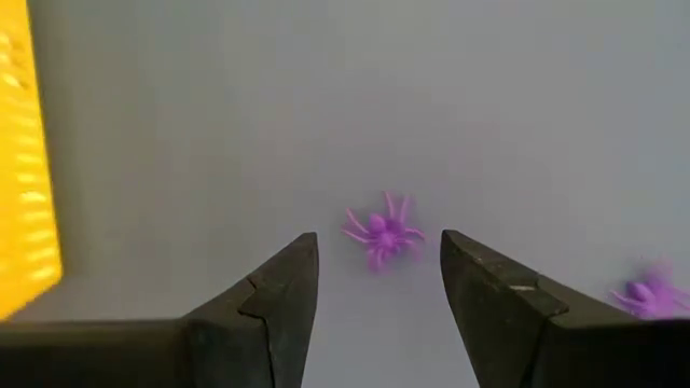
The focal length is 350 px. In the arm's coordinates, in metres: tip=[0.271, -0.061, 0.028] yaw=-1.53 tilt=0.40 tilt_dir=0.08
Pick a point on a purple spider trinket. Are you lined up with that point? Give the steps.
Purple spider trinket: at (380, 234)
Spot straight below the gripper: (371, 241)
Offset right in the picture ~ 0.003 m
Offset up in the picture ~ 0.003 m
Picture right, in the arm's axes = (cos(yaw), sin(yaw)) = (cos(-1.53), sin(-1.53)) = (0.041, -0.999)
Picture up, in the arm's axes = (-sin(yaw), cos(yaw)) = (0.999, 0.041)
Move = offset right * picture right + offset up * picture up = 0.003 * (0.041, -0.999) + 0.003 * (0.999, 0.041) = (0.003, -0.003) m
New position = tip + move = (0.271, -0.061) + (0.003, -0.003) = (0.274, -0.064) m
Length of the move = sqrt(0.003**2 + (-0.003)**2) = 0.004 m
Lined up (within 0.02 m)? 0.004 < 0.02, so yes
